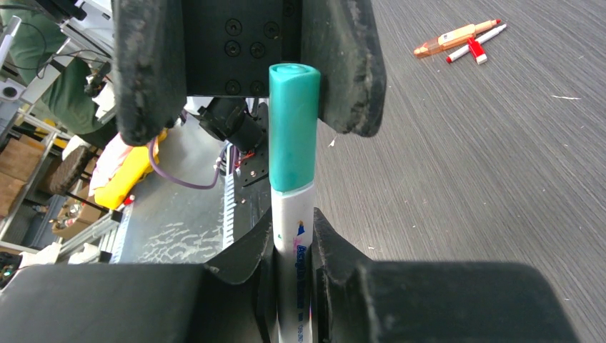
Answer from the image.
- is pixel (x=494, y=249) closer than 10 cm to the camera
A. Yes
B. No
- B
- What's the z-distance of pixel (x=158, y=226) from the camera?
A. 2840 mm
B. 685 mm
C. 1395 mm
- B
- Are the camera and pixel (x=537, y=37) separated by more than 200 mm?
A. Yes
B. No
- A
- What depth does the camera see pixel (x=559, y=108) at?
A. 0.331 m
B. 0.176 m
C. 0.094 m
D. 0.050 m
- A
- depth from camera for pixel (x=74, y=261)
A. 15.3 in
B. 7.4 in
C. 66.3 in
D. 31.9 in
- D
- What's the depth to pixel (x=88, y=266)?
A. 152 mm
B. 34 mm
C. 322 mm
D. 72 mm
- B
